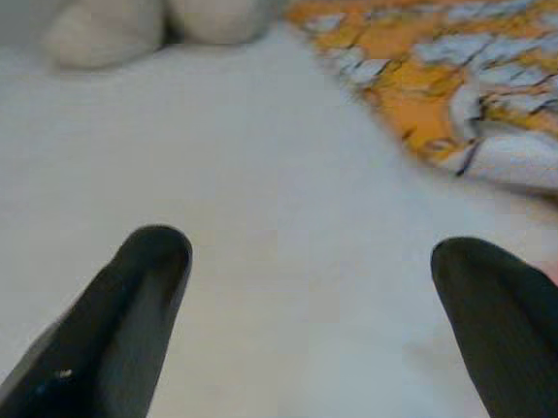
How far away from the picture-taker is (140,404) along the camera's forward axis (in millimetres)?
74

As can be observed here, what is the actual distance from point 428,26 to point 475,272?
88.5 centimetres

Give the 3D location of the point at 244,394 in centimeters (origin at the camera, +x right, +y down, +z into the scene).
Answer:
(-2.3, 12.5, 26.6)

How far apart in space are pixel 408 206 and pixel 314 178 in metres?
0.110

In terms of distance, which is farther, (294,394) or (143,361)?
(294,394)

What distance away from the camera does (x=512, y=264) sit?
8.0cm

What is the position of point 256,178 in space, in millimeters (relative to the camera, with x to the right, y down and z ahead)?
(-26, -35, 470)

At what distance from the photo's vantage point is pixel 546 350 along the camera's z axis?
2.45 inches

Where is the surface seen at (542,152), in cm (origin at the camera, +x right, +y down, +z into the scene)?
(24.7, -5.3, 36.8)

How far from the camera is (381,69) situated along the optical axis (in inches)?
26.42

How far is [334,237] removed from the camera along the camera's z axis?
383 mm

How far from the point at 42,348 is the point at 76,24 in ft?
3.030

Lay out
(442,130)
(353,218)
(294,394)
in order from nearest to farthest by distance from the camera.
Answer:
(294,394)
(353,218)
(442,130)

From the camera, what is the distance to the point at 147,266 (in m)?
0.080

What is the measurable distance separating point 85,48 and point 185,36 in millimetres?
204

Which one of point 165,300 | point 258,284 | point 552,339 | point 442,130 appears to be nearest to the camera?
point 552,339

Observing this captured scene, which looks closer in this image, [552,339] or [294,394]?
[552,339]

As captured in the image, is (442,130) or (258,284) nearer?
(258,284)

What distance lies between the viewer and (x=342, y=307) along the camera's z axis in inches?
12.42

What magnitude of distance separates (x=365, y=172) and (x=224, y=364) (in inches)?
10.80

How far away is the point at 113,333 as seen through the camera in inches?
2.44

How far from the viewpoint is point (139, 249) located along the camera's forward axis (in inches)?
3.43

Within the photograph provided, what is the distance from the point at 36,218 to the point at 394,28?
0.752m
